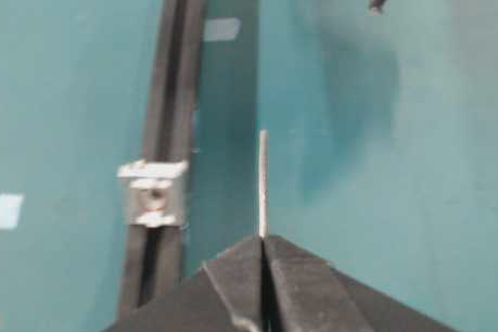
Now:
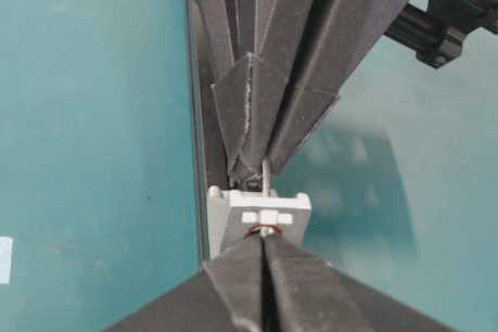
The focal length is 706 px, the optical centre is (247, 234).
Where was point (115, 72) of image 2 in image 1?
[118, 67]
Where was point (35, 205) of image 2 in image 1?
[41, 172]
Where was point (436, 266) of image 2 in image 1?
[347, 221]
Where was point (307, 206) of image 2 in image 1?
[176, 175]
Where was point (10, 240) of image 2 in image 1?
[17, 198]
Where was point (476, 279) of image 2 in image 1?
[380, 232]
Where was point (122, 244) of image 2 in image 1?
[99, 201]
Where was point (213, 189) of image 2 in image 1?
[139, 162]
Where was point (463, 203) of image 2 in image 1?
[387, 170]
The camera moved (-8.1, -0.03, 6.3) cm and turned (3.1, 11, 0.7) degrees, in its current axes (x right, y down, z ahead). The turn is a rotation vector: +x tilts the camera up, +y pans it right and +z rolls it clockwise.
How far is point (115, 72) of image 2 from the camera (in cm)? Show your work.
Match in image 1: (118, 67)
Lens distortion: small
With the camera's turn undone = (118, 67) rotated by (-3.1, -11, -0.7) degrees = (-29, 101)
Shift in x = -29 - 115 = -144 px
Pixels from centre = -29 - 247 = -276 px
Depth = (focal length * move right - pixels from centre * move ahead) / shift = (706 * (-8.1) - (-276) * 6.3) / (-144) = (-5718.6 - (-1738.8)) / (-144) = -3979.8 / (-144) = 27.6 cm
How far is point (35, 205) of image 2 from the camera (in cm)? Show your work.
Match in image 1: (41, 172)
Lens distortion: small
With the camera's turn undone = (41, 172) rotated by (-3.1, -11, -0.7) degrees = (-116, 211)
Shift in x = -116 - 35 = -151 px
Pixels from centre = -116 - 247 = -363 px
Depth = (focal length * move right - pixels from centre * move ahead) / shift = (706 * (-8.1) - (-363) * 6.3) / (-151) = (-5718.6 - (-2286.9)) / (-151) = -3431.7 / (-151) = 22.7 cm
